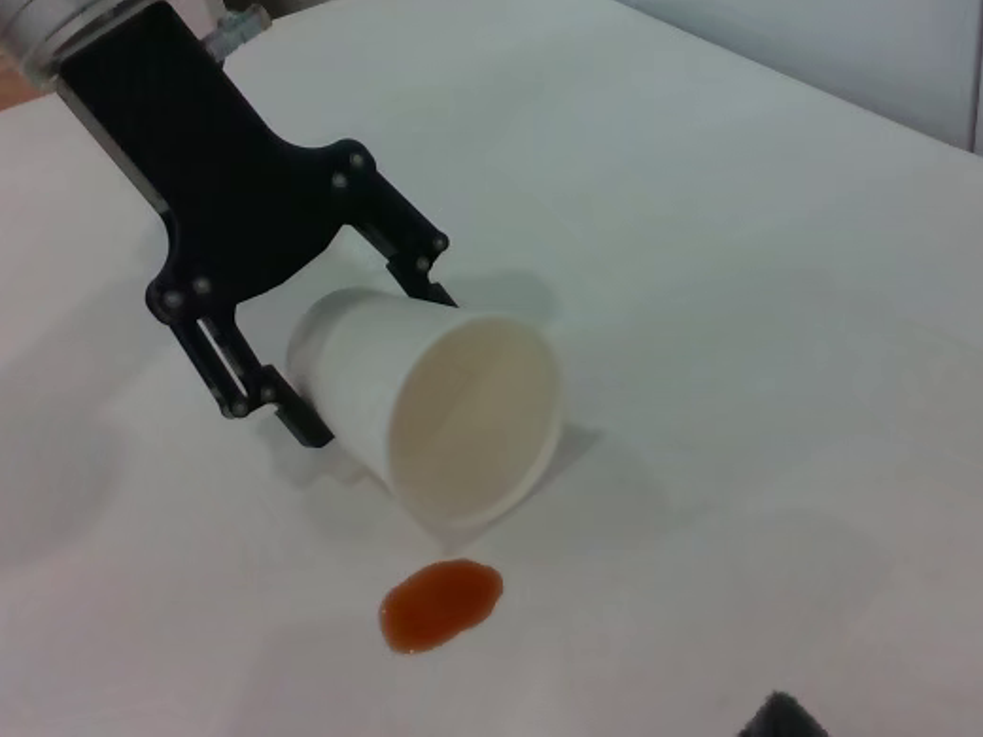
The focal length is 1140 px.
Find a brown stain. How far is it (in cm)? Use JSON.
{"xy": [450, 596], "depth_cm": 36.1}
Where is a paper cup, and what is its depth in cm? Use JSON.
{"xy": [443, 395], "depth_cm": 37.4}
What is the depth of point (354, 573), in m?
0.374
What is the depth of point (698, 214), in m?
0.525
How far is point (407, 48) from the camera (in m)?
0.726
